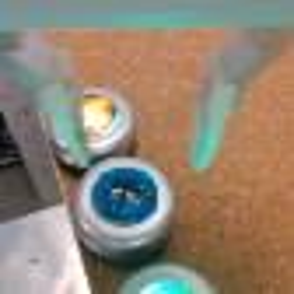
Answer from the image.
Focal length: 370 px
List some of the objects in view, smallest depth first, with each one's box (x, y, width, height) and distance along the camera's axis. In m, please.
round silver push light: [74, 158, 101, 104]; 0.234 m
round silver push light: [49, 88, 87, 80]; 0.278 m
metal bracket: [0, 70, 63, 133]; 1.180 m

